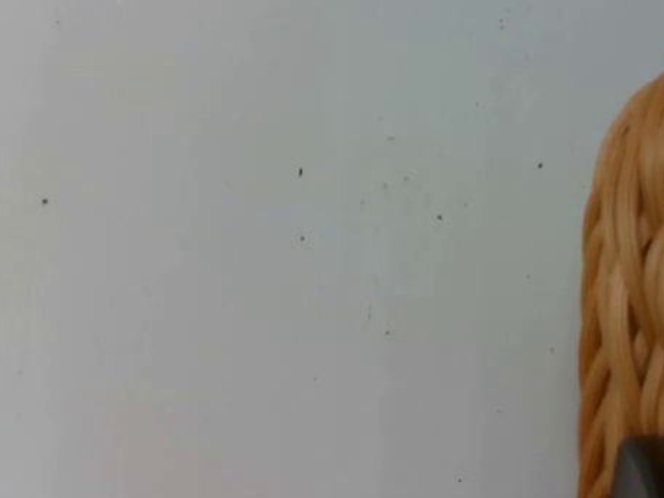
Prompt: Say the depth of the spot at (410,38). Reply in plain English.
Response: It's 8.0 inches away.

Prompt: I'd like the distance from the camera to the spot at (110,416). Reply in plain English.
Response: That's 7.2 inches.

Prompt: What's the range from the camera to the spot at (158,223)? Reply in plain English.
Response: Roughly 7.2 inches.

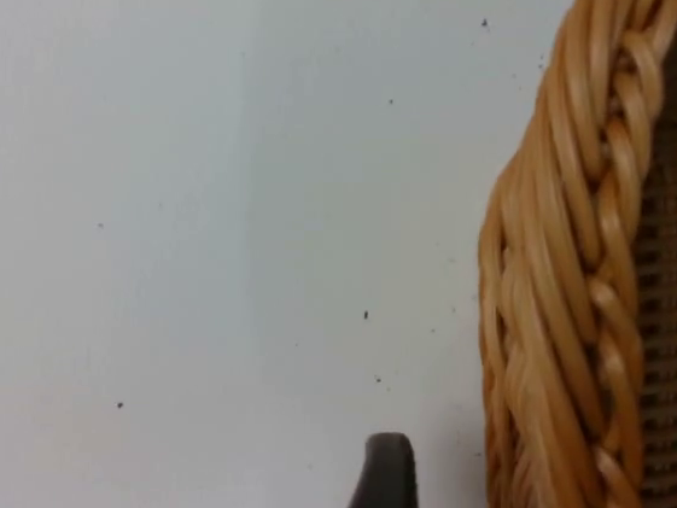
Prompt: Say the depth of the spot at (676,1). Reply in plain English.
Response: It's 4.7 inches away.

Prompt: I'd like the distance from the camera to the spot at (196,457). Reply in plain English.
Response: That's 5.7 inches.

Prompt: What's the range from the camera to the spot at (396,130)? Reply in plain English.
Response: Roughly 6.2 inches.

